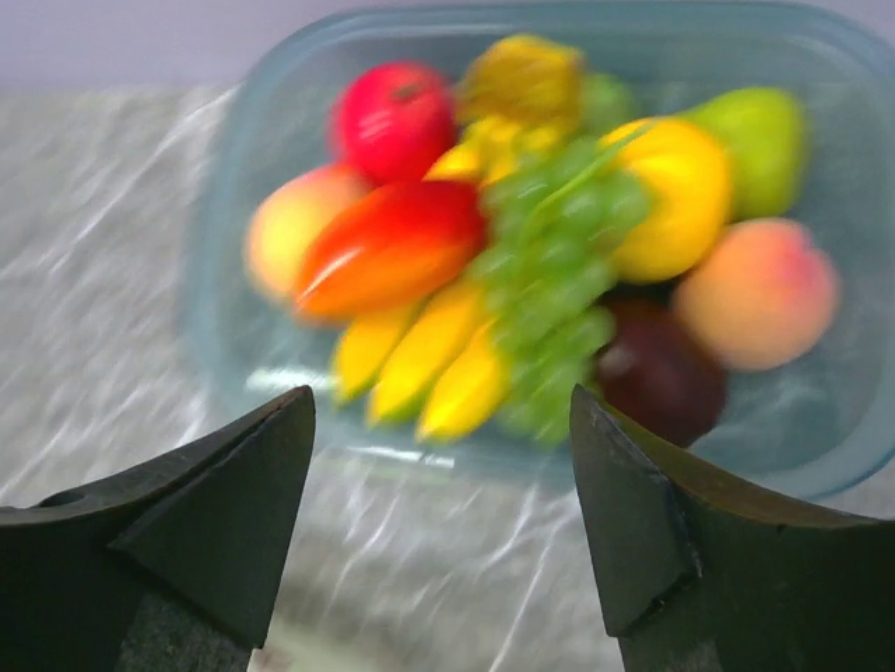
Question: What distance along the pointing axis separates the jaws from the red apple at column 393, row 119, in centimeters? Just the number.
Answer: 20.4

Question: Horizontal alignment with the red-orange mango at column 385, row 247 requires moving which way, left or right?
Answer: left

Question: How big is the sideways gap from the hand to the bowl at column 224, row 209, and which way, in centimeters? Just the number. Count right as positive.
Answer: -13.0

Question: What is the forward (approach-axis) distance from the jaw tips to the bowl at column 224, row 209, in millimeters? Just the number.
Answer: 172

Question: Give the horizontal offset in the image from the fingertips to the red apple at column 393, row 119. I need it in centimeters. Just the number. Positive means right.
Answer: -3.3

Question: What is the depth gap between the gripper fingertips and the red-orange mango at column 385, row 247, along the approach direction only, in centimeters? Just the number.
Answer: 10.7

